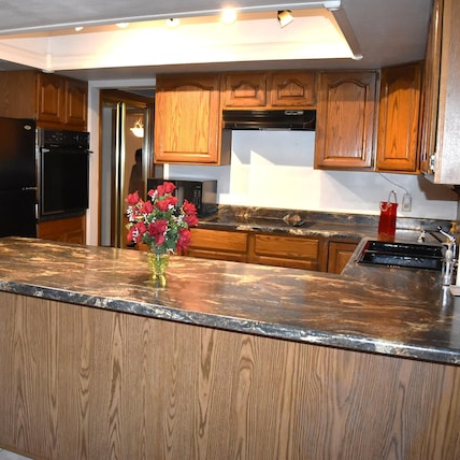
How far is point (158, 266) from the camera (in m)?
2.373
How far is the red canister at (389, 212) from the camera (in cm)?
431.6
